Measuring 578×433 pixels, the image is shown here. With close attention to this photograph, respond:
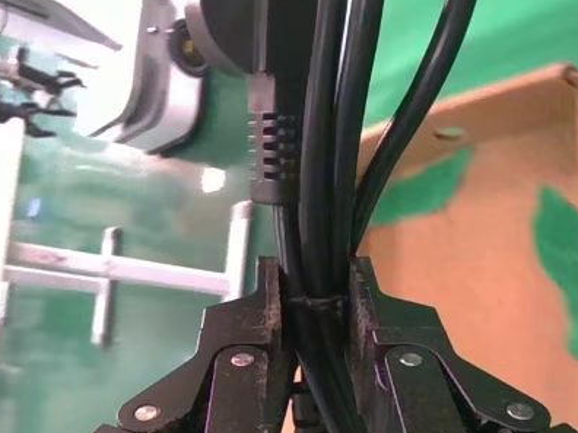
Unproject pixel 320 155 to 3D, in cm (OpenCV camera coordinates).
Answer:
(0.7, -1.4, 14.8)

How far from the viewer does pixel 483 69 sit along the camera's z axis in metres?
0.36

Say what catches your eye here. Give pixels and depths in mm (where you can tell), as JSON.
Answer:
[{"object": "box", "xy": [511, 267], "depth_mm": 327}, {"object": "cord", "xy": [321, 92]}]

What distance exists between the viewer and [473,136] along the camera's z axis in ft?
1.14

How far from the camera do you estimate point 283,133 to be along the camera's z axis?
6.13 inches

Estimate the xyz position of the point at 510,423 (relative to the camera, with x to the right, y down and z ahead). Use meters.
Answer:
(0.037, 0.034, 0.103)

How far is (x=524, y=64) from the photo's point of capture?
1.116 feet

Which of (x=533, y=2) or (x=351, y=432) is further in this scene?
(x=533, y=2)

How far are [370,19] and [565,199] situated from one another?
0.21 metres

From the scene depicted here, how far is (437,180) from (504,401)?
27.2cm

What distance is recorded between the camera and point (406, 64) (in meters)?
0.41

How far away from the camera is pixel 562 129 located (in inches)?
12.57

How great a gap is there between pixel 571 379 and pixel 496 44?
18.2 cm

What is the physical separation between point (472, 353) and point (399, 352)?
0.763 ft

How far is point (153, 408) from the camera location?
0.353ft

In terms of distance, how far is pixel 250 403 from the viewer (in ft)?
0.35
